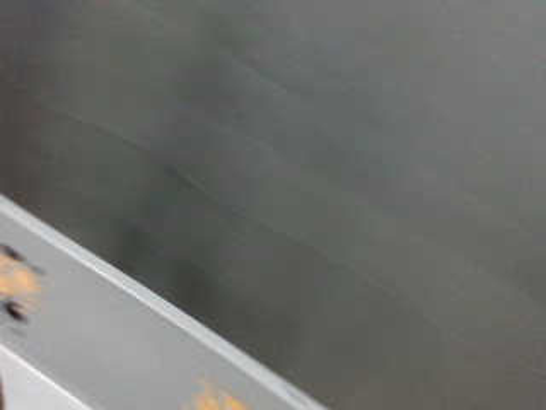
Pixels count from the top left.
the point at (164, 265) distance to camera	58.1 centimetres.
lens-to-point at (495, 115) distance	45.1 centimetres.
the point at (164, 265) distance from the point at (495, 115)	36.9 centimetres.
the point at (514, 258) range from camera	48.2 centimetres.
